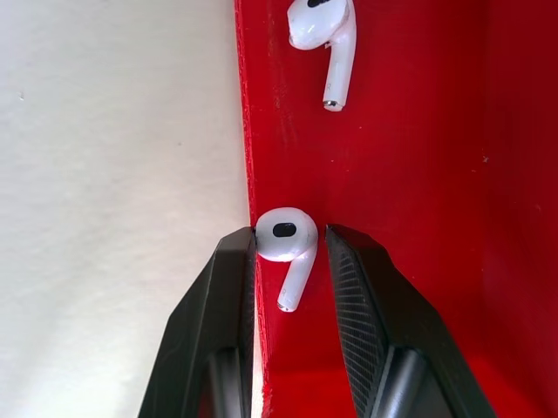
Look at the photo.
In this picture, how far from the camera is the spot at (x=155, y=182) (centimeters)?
approx. 12.1 cm

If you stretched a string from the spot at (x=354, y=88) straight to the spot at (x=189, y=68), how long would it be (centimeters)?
approx. 5.3 cm

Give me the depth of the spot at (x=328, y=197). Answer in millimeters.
approx. 111 mm

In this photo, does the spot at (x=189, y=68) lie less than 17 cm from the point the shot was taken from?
yes

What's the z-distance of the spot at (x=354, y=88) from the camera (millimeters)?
approx. 103 mm

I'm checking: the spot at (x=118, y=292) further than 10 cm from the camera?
yes

